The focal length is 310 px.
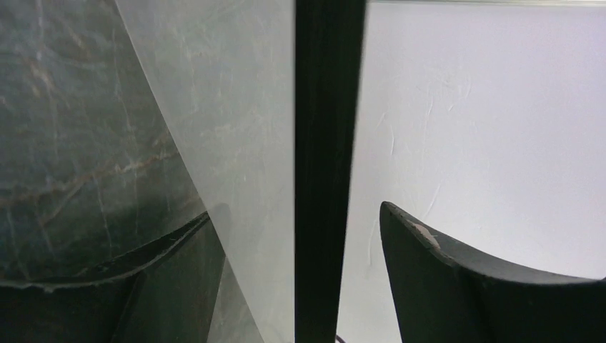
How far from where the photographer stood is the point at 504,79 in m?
0.69

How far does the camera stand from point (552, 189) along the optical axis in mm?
652

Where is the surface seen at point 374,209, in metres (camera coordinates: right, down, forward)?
(0.151, 0.084, 0.699)

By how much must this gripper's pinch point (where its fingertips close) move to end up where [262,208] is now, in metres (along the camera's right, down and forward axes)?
(-0.038, 0.013, 0.125)

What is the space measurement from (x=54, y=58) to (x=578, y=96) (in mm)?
872

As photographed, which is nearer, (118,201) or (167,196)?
(118,201)

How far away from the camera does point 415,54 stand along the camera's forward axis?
0.72 m

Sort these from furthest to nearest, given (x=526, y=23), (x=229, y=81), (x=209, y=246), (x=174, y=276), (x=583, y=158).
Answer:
1. (x=526, y=23)
2. (x=583, y=158)
3. (x=229, y=81)
4. (x=209, y=246)
5. (x=174, y=276)

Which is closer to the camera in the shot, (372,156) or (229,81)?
(229,81)

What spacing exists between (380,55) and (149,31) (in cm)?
70.2

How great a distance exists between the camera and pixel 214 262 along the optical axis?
12.0 centimetres

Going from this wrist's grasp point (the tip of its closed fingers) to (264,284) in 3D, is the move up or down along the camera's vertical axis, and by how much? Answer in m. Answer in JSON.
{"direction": "down", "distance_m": 0.093}

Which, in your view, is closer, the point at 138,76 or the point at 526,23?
the point at 138,76

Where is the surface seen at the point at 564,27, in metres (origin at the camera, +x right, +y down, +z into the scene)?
(0.560, -0.317, 0.668)

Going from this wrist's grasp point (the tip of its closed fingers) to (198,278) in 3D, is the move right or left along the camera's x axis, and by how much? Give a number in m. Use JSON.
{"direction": "left", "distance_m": 0.034}

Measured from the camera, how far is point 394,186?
0.70 meters

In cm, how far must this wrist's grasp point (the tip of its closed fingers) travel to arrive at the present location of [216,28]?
10.2

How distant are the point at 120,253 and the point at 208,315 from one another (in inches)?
1.50

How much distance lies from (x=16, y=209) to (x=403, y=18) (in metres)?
0.82

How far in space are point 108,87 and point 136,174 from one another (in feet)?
0.10

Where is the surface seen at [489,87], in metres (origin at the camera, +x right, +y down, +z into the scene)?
(0.411, -0.192, 0.692)

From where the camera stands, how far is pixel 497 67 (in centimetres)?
69.3

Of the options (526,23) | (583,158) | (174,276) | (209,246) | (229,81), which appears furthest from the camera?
(526,23)

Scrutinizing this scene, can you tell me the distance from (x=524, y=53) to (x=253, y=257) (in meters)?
0.76

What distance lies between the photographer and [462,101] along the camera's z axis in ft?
2.29

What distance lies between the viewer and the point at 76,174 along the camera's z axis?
0.08 m

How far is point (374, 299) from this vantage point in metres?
0.69
